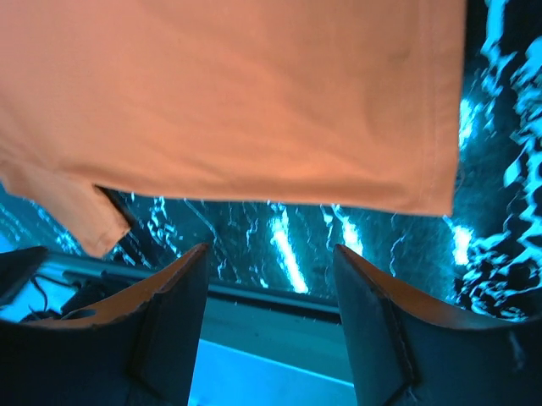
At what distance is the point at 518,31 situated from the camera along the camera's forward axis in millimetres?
149

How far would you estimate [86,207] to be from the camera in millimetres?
420

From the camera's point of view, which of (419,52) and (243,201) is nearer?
(419,52)

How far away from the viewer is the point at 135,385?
0.07 m

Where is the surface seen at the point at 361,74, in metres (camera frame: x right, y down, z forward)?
(0.049, -0.075, 0.187)

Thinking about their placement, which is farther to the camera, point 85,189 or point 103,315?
point 85,189

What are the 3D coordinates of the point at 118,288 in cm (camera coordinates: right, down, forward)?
(-26.2, 13.8, 55.3)

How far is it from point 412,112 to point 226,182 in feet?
0.51

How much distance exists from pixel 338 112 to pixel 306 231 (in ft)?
0.38

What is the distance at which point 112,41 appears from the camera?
248 millimetres

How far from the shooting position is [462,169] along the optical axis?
19.8cm

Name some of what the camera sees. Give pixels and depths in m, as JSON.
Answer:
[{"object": "hem", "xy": [439, 152], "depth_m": 0.192}]

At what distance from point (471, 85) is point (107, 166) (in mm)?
334

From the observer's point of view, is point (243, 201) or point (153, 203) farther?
point (153, 203)

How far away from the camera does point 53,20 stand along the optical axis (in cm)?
26.0

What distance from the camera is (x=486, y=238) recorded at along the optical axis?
0.22 meters

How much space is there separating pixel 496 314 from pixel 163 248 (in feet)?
1.16

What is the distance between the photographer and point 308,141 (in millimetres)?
229
